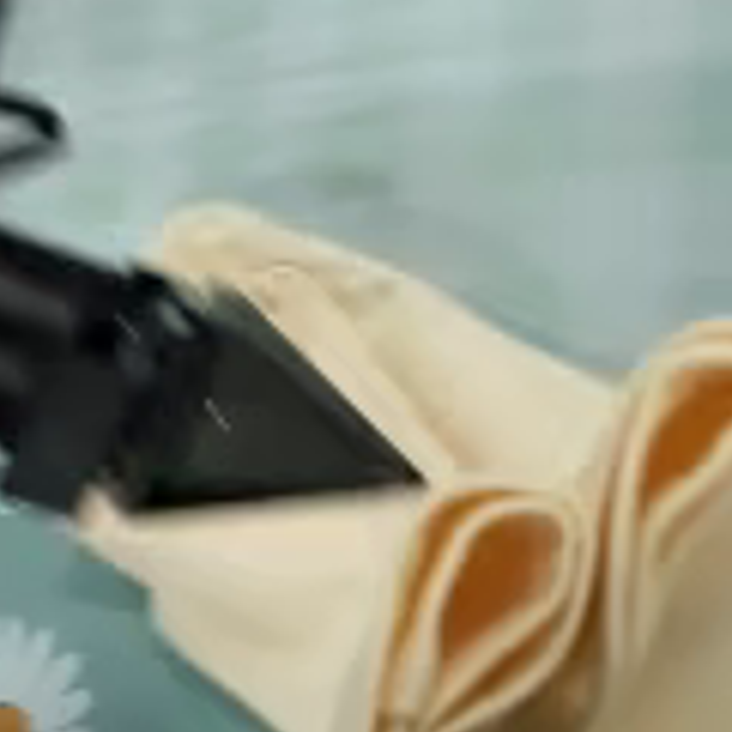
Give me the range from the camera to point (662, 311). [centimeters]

around 48.4 cm

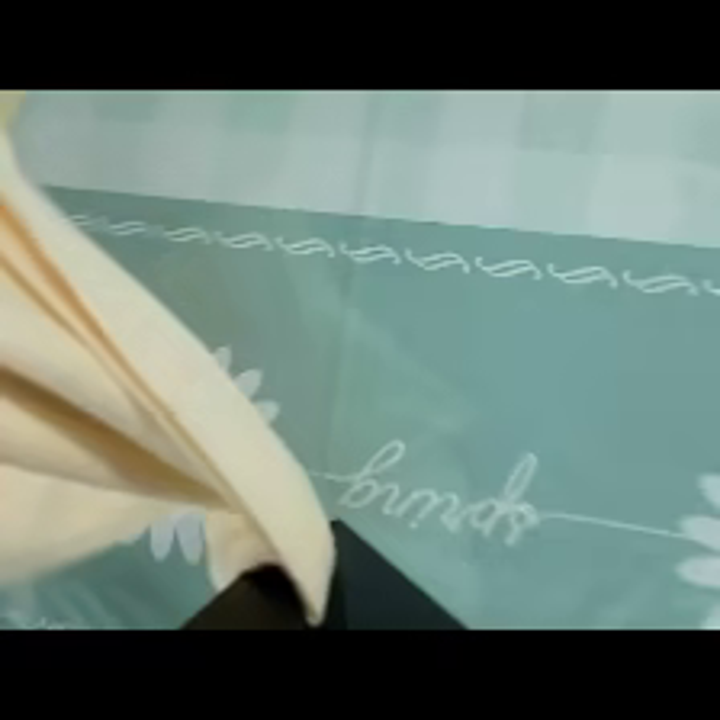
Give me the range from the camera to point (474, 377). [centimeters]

around 37.5 cm

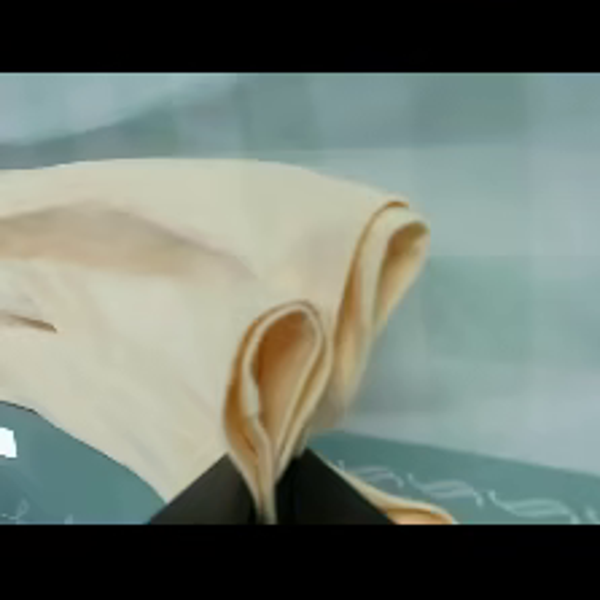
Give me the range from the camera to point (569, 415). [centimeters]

around 21.6 cm

